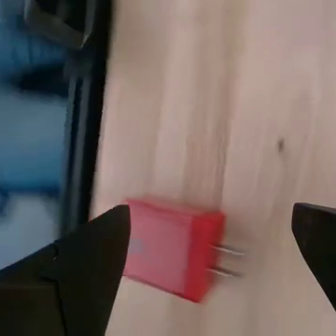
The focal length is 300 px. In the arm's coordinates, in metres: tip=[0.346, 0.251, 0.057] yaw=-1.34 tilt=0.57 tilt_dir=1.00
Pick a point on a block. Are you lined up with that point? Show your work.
Block: at (170, 247)
Where the gripper would land: (254, 204)
Error right in the picture ≈ -0.039 m
Error up in the picture ≈ -0.022 m
Picture right, in the arm's axes = (cos(yaw), sin(yaw)) = (cos(-1.34), sin(-1.34)) = (0.229, -0.973)
Picture up, in the arm's axes = (-sin(yaw), cos(yaw)) = (0.973, 0.229)
Move = error right × picture right + error up × picture up = -0.039 × (0.229, -0.973) + (-0.022) × (0.973, 0.229) = (-0.030, 0.033) m
Target = tip + move = (0.346, 0.251) + (-0.030, 0.033) = (0.316, 0.284) m
Length of the move = √((-0.030)² + 0.033²) = 0.045 m
Lined up (within 0.02 m)? 0.045 ≥ 0.02, so no
